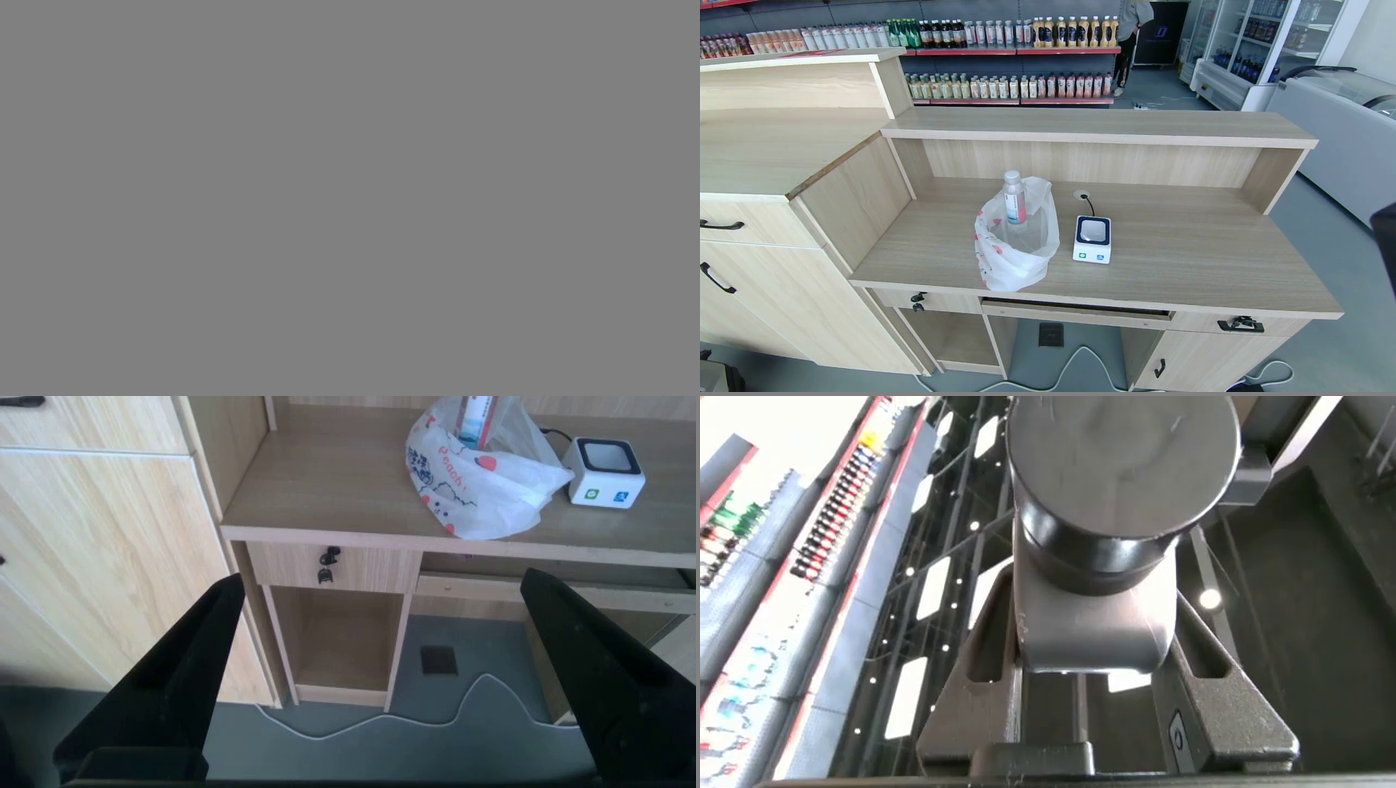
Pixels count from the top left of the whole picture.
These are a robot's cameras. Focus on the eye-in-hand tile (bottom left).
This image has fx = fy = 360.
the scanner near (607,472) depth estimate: 0.553 m
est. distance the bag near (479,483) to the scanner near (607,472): 0.232 m
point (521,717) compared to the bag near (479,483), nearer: The bag near (479,483)
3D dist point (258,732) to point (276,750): 0.073 m
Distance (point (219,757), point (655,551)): 1.010 m
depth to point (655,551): 0.523 m
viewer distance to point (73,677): 0.927 m
